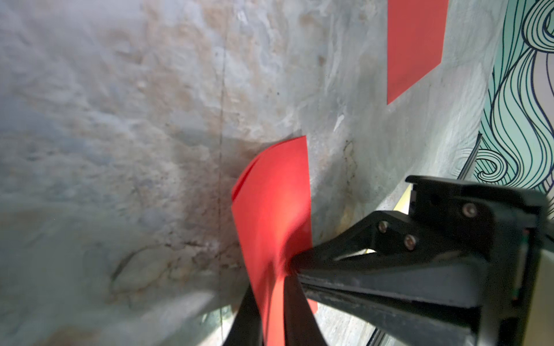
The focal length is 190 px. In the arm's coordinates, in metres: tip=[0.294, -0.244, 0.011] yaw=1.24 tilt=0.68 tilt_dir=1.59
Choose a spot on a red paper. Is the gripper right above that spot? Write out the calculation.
Red paper: pixel (416, 17)
Spot straight below the gripper: (273, 285)
Offset right in the image ≈ 0.141 m
Offset up in the image ≈ 0.145 m
Image right, in the arm's axes = (cos(yaw), sin(yaw)) = (cos(1.24), sin(1.24)) = (0.325, 0.946)
Image up, in the arm's axes = (-sin(yaw), cos(yaw)) = (-0.946, 0.325)
Move = offset right · image right + offset up · image up = 0.141 · (0.325, 0.946) + 0.145 · (-0.946, 0.325) = (-0.091, 0.181) m
New position = tip + move = (0.294, -0.244) + (-0.091, 0.181) = (0.203, -0.063) m
Distance to move = √((-0.091)² + 0.181²) = 0.203 m
Lined up (within 0.02 m)? 0.203 ≥ 0.02, so no
